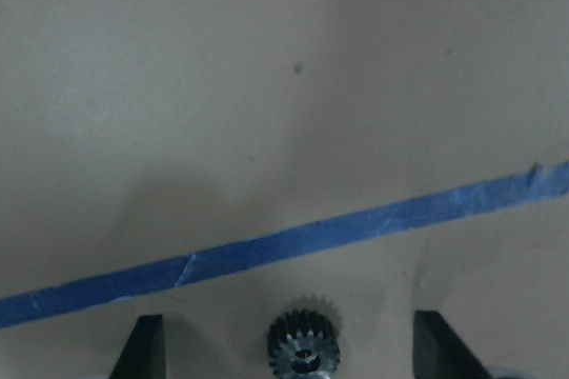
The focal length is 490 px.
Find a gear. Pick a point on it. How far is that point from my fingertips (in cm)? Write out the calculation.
Where the fingertips would meet: pixel (286, 330), depth ≈ 16.0 cm
Gear: pixel (303, 347), depth ≈ 14.8 cm
Forward = object depth - fingertip depth = 14.8 - 16.0 = -1.2 cm
Right of the fingertips ≈ 0.4 cm
Down from the fingertips ≈ 0.1 cm
Total distance = √(forward² + right² + down²) = √((-1.2)² + 0.4² + 0.1²) = 1.3 cm
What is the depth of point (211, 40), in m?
0.13
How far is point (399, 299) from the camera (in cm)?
15.6
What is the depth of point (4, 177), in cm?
13.9
